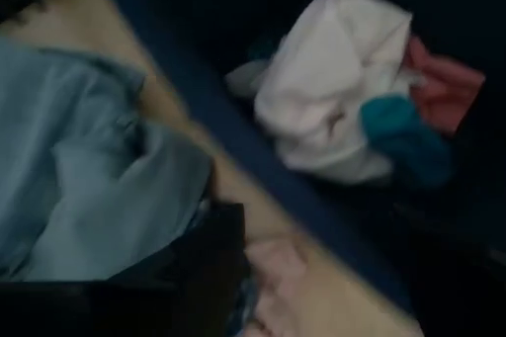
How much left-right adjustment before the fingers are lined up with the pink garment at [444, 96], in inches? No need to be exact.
About 7 in to the right.

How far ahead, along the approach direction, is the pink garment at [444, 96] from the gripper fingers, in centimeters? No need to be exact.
Something like 30 cm.

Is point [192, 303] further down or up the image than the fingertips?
Point [192, 303] is further down in the image.

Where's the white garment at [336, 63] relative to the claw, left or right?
For the white garment at [336, 63], it's right.

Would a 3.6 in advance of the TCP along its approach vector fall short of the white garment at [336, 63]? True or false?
True

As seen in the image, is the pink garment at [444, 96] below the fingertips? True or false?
False.

